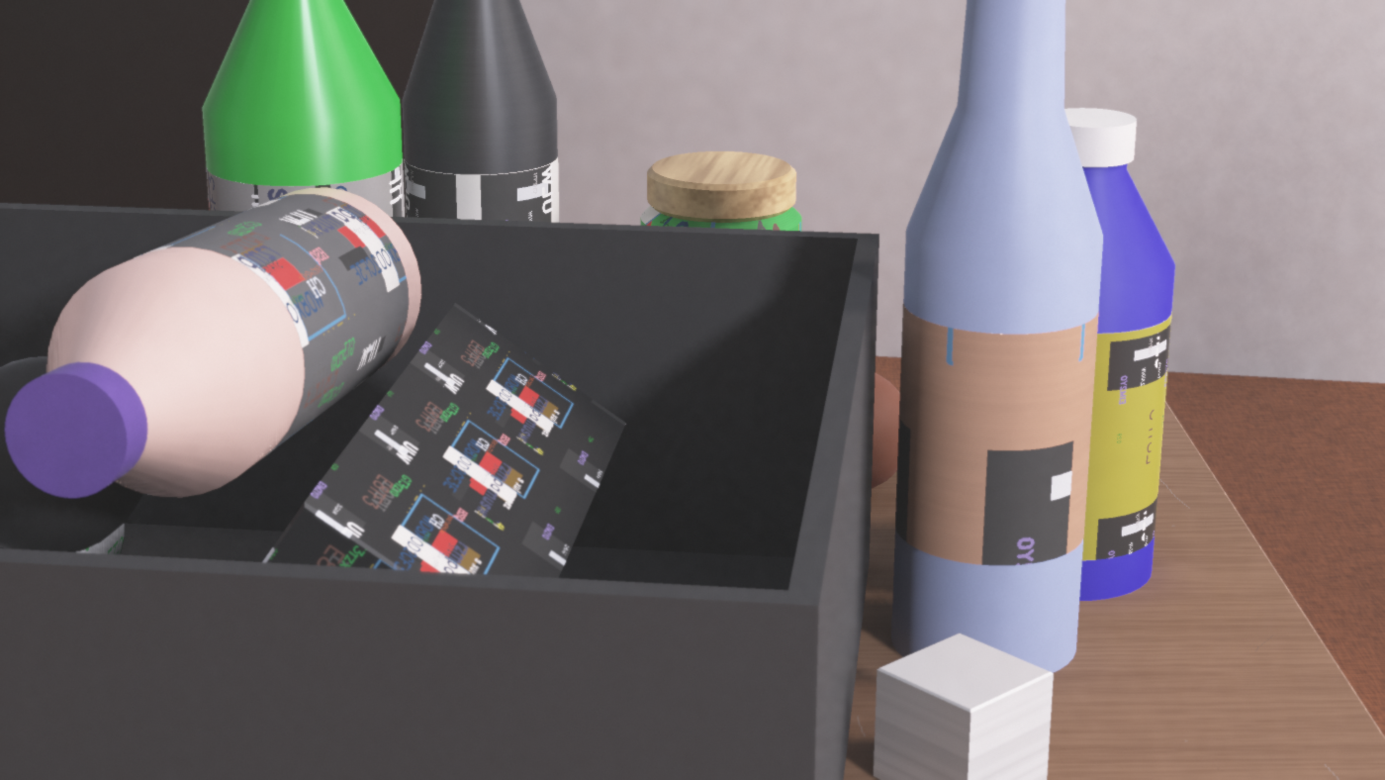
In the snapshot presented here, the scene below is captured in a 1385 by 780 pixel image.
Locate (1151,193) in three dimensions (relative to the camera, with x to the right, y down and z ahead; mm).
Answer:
(743, -318, 3630)

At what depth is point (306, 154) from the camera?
2.533ft

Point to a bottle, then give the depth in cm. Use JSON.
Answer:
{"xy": [216, 347], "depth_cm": 56.3}

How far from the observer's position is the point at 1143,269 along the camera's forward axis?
0.73 metres

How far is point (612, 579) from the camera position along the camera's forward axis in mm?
771

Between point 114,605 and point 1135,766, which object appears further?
point 1135,766

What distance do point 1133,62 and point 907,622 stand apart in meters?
2.98

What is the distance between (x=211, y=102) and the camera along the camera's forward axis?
785 millimetres

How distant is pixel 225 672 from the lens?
0.50 meters

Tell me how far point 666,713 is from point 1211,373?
334.1cm

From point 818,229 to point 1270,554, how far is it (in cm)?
104.8

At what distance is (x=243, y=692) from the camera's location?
1.629 ft

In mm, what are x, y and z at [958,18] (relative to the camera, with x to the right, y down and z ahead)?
(425, -595, 3588)

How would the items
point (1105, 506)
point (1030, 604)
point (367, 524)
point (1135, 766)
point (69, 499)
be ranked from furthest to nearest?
point (1105, 506)
point (1030, 604)
point (1135, 766)
point (69, 499)
point (367, 524)

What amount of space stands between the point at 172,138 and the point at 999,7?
288.1 centimetres

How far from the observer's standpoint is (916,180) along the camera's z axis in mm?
3685

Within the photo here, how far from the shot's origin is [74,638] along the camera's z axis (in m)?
0.50

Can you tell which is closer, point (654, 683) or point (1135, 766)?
point (654, 683)
